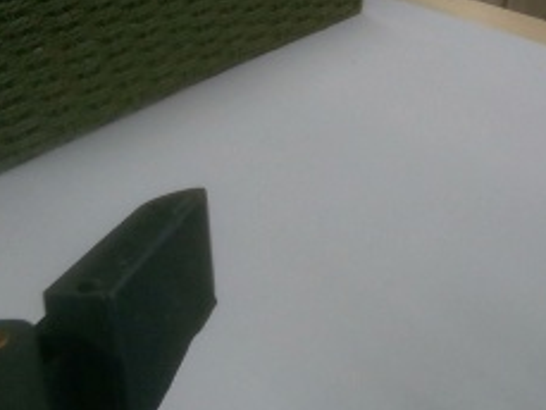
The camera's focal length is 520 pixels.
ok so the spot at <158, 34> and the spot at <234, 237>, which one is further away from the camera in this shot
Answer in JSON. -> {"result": "spot at <158, 34>"}
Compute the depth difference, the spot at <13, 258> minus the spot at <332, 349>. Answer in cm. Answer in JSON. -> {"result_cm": 7.9}
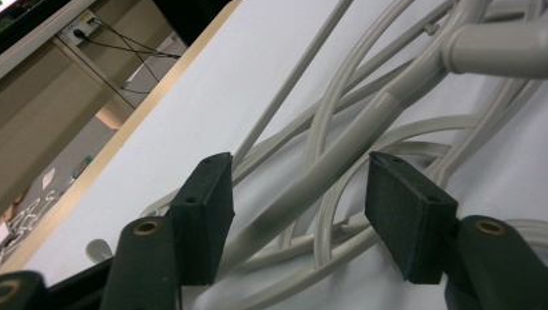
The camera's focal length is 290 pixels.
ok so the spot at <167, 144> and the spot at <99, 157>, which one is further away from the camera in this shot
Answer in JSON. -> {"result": "spot at <99, 157>"}
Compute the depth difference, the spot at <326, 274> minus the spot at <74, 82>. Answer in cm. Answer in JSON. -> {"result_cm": -122.4}
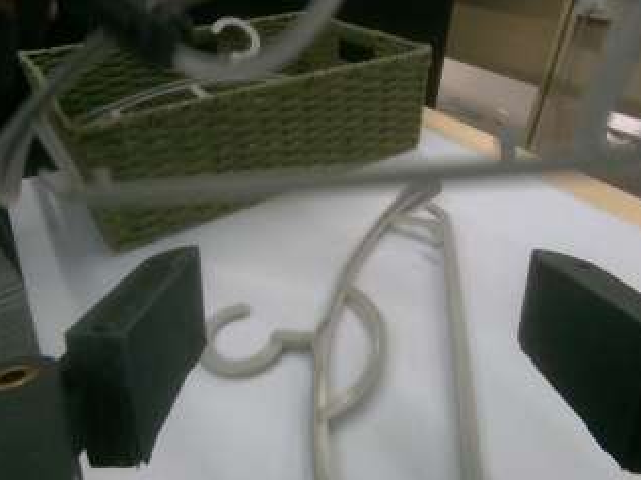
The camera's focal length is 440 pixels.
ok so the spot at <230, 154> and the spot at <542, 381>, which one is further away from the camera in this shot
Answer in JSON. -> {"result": "spot at <230, 154>"}
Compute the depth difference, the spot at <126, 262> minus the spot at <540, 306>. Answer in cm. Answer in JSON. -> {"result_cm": 29.2}
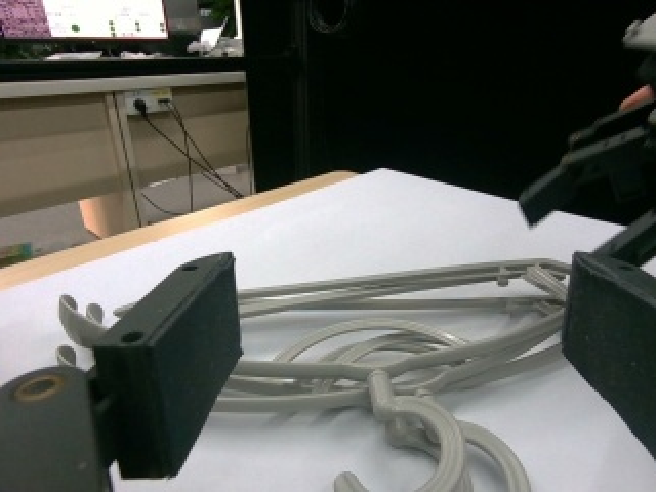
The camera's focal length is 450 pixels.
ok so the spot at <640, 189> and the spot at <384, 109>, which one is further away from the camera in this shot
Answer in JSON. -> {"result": "spot at <384, 109>"}
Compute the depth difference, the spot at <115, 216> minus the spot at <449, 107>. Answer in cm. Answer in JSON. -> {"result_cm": 69.0}
